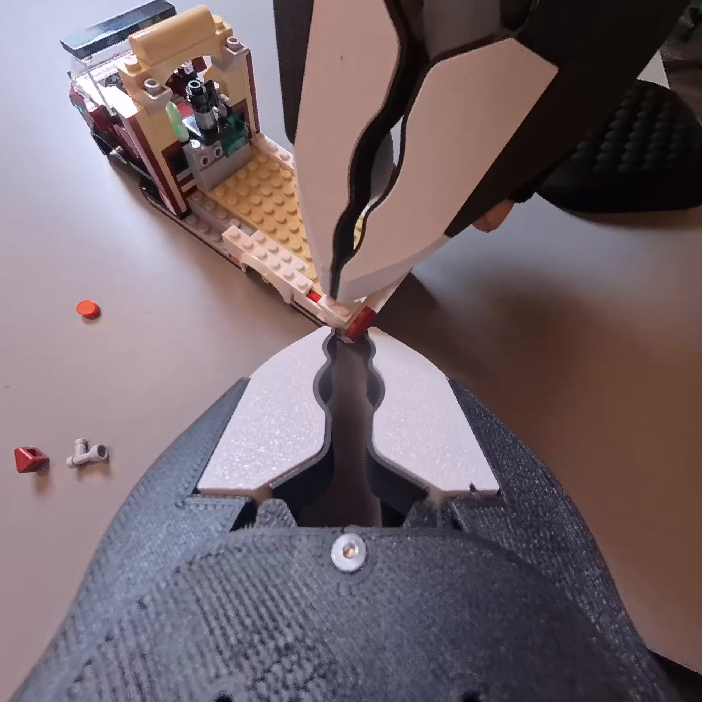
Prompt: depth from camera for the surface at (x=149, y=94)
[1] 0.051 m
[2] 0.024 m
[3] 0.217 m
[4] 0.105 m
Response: [4] 0.105 m

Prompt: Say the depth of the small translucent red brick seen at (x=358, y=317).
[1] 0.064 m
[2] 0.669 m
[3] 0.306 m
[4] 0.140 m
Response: [4] 0.140 m

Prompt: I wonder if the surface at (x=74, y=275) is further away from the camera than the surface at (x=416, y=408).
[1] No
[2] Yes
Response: [2] Yes

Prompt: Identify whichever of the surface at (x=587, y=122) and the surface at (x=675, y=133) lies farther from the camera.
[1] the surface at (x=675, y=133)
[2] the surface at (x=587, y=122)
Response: [1] the surface at (x=675, y=133)

